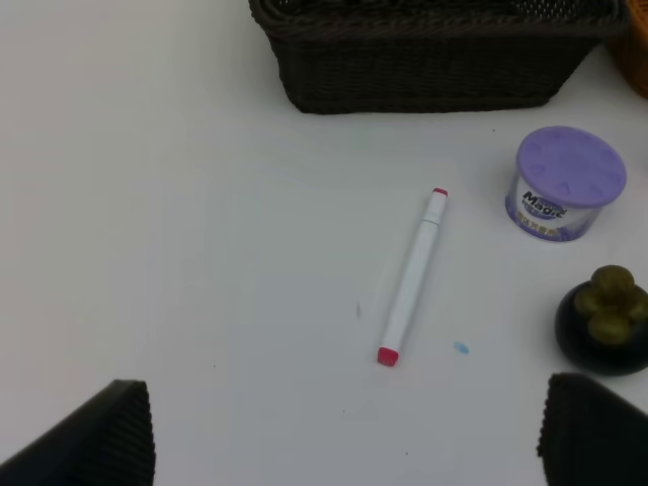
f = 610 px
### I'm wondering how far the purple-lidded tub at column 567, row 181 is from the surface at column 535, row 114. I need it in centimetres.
around 19.8 cm

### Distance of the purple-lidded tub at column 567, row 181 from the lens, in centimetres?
around 53.4 cm

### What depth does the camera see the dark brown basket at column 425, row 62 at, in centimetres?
around 60.2 cm

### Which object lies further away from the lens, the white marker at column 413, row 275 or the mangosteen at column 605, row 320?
the white marker

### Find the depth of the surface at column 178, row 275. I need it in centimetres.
around 55.3 cm

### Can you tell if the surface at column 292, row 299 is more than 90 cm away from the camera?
no

